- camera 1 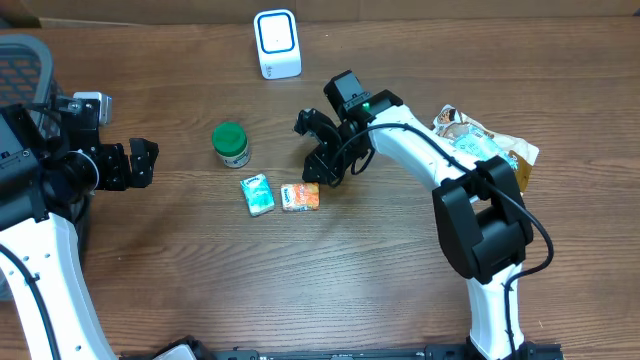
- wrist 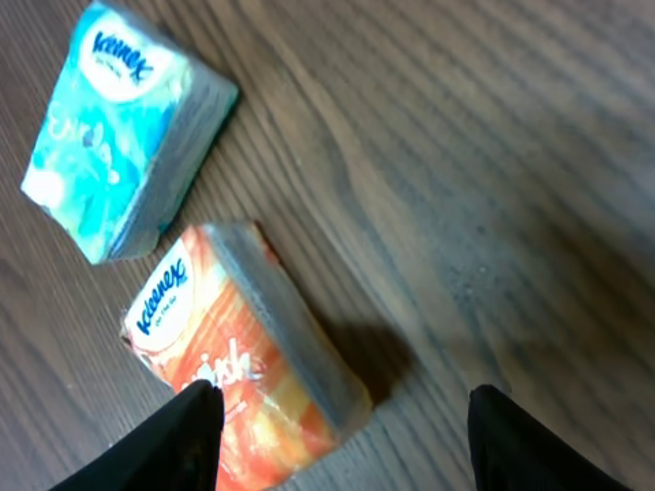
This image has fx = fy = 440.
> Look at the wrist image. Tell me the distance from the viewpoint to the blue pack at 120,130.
141 mm.
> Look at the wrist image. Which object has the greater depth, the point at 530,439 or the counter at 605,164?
The counter at 605,164.
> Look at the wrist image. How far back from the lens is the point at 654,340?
105 mm.
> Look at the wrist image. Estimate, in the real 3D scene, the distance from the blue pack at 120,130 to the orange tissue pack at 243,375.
85 mm.
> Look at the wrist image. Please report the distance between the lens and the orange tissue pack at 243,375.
120 mm.
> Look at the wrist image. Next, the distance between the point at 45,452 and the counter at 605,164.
252 mm.
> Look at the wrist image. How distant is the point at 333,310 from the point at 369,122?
60 mm.
